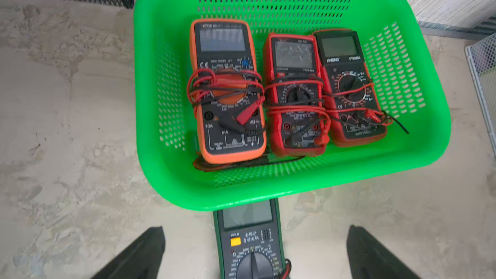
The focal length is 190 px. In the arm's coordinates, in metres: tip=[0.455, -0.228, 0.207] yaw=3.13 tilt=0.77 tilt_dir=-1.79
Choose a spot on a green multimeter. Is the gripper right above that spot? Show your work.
Green multimeter: at (247, 226)
Spot straight below the gripper: (233, 207)
Error right in the picture ~ 0.018 m
Error up in the picture ~ -0.021 m
Picture right, in the arm's axes = (cos(yaw), sin(yaw)) = (cos(3.13), sin(3.13)) = (-1.000, 0.012)
Picture up, in the arm's axes = (-sin(yaw), cos(yaw)) = (-0.012, -1.000)
Move = error right * picture right + error up * picture up = 0.018 * (-1.000, 0.012) + (-0.021) * (-0.012, -1.000) = (-0.018, 0.021) m
Goal = tip + move = (0.455, -0.228) + (-0.018, 0.021) = (0.437, -0.207) m
Length of the move = sqrt((-0.018)**2 + 0.021**2) = 0.028 m
Lined up (within 0.02 m)? 0.028 >= 0.02, so no
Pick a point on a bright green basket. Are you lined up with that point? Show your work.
Bright green basket: at (301, 1)
Spot straight below the gripper: (233, 207)
Error right in the picture ~ 0.086 m
Error up in the picture ~ 0.267 m
Picture right, in the arm's axes = (cos(yaw), sin(yaw)) = (cos(3.13), sin(3.13)) = (-1.000, 0.012)
Picture up, in the arm's axes = (-sin(yaw), cos(yaw)) = (-0.012, -1.000)
Move = error right * picture right + error up * picture up = 0.086 * (-1.000, 0.012) + 0.267 * (-0.012, -1.000) = (-0.089, -0.266) m
Goal = tip + move = (0.455, -0.228) + (-0.089, -0.266) = (0.366, -0.494) m
Length of the move = sqrt((-0.089)**2 + (-0.266)**2) = 0.280 m
Lined up (within 0.02 m)? 0.280 >= 0.02, so no
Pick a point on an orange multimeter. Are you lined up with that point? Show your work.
Orange multimeter: at (224, 85)
Spot straight below the gripper: (233, 207)
Error right in the picture ~ -0.018 m
Error up in the picture ~ 0.126 m
Picture right, in the arm's axes = (cos(yaw), sin(yaw)) = (cos(3.13), sin(3.13)) = (-1.000, 0.012)
Picture up, in the arm's axes = (-sin(yaw), cos(yaw)) = (-0.012, -1.000)
Move = error right * picture right + error up * picture up = -0.018 * (-1.000, 0.012) + 0.126 * (-0.012, -1.000) = (0.016, -0.126) m
Goal = tip + move = (0.455, -0.228) + (0.016, -0.126) = (0.471, -0.354) m
Length of the move = sqrt(0.016**2 + (-0.126)**2) = 0.127 m
Lined up (within 0.02 m)? 0.127 >= 0.02, so no
